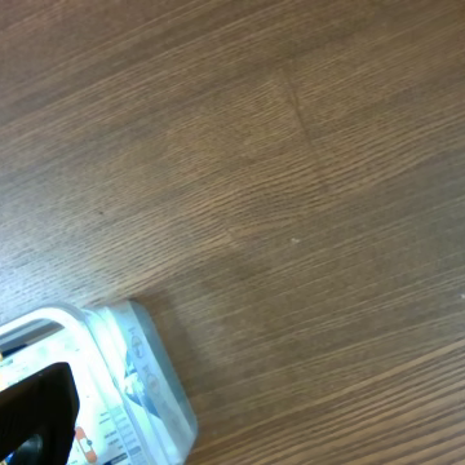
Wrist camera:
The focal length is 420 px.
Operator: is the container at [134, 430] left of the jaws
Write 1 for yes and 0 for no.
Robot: 1
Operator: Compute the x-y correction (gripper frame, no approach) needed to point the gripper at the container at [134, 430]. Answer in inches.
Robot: 3.6 to the left and 5.5 down
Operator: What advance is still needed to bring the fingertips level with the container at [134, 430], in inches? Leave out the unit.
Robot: 4.1
